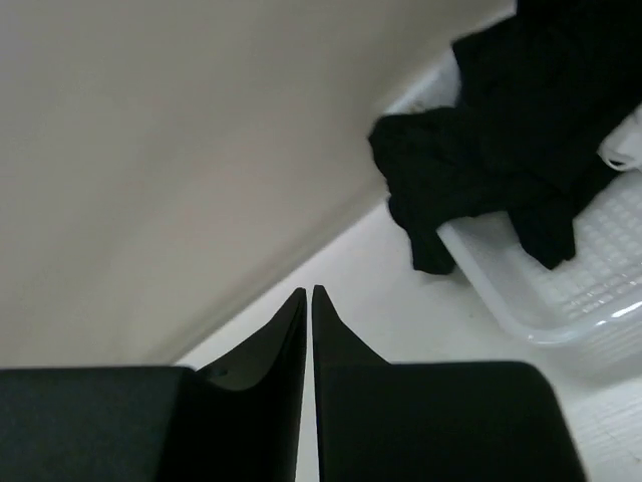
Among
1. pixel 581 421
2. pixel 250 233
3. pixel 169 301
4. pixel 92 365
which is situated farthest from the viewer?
pixel 92 365

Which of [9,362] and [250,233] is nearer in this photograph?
[250,233]

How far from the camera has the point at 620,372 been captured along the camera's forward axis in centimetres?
34.0

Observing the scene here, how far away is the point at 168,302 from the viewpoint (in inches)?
26.27

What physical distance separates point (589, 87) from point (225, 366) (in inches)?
16.70

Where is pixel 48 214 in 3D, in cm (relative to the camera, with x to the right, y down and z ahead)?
(-34.6, -3.8, 49.3)

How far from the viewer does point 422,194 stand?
1.395 ft

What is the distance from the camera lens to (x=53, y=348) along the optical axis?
68.6cm

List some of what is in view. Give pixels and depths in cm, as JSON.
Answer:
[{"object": "wall", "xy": [150, 151], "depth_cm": 46.5}, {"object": "white basket", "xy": [562, 301], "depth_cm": 37.6}]

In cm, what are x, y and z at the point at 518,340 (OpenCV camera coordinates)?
(20.1, 9.9, 40.3)

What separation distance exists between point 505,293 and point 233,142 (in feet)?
1.136

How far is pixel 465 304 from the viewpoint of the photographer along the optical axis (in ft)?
1.496

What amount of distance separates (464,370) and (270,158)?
498 mm

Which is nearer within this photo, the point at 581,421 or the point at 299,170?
the point at 581,421

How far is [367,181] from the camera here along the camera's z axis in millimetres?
576

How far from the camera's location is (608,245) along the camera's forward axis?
0.384 metres

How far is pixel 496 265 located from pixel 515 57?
205mm

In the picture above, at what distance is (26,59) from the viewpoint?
0.371 metres
